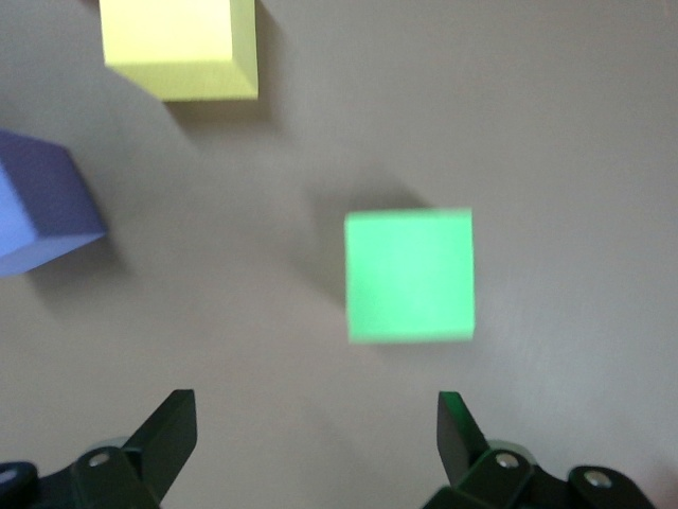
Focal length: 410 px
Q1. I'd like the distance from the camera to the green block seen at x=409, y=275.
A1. From the lens, the green block seen at x=409, y=275 is about 0.200 m away.

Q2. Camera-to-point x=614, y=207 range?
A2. In camera coordinates, point x=614, y=207 has a depth of 0.255 m.

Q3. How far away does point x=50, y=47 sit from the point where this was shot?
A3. In this image, the depth of point x=50, y=47 is roughly 0.244 m.

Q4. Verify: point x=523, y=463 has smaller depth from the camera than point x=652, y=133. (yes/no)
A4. yes

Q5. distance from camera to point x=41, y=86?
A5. Relative to the camera, point x=41, y=86 sits at a depth of 0.247 m.

